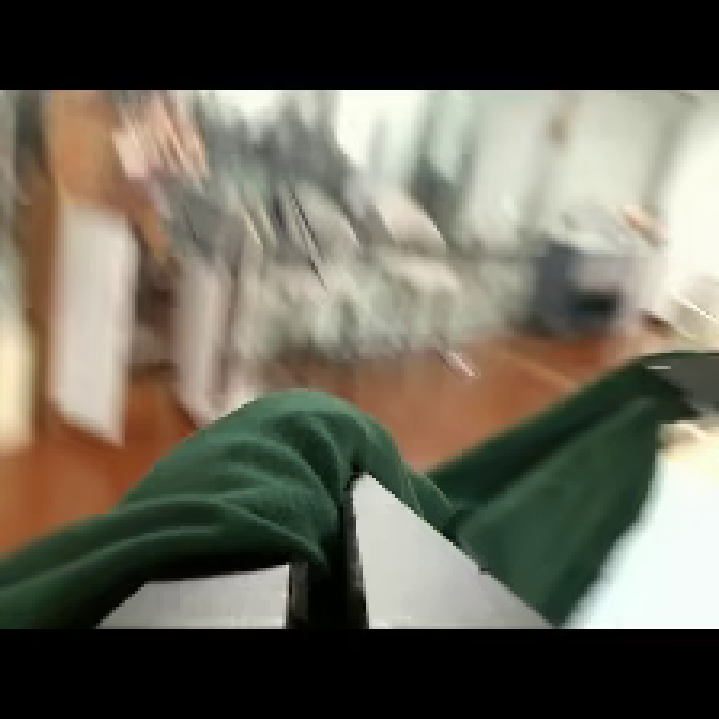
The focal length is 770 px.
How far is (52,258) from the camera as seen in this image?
184.0cm

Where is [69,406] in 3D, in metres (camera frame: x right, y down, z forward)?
(-0.675, 0.087, 1.956)

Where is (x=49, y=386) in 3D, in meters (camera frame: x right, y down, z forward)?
(-0.719, 0.037, 1.942)

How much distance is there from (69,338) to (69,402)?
170 mm

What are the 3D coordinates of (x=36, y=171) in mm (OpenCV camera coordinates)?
(-700, -471, 1810)

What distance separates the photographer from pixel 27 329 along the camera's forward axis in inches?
74.82

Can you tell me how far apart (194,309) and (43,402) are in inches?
18.36

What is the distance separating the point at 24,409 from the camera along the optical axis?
1.893 metres

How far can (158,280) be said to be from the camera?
2.129 m

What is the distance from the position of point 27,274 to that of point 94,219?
0.226 meters

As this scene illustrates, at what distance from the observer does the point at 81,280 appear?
6.085 feet

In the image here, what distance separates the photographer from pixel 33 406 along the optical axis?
75.69 inches

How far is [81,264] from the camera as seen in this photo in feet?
6.046

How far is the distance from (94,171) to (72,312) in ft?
1.140

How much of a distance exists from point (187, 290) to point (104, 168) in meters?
0.394

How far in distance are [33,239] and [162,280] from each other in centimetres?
38.2

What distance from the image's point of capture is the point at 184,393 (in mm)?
2197

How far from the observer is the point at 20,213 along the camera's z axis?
1.838 metres
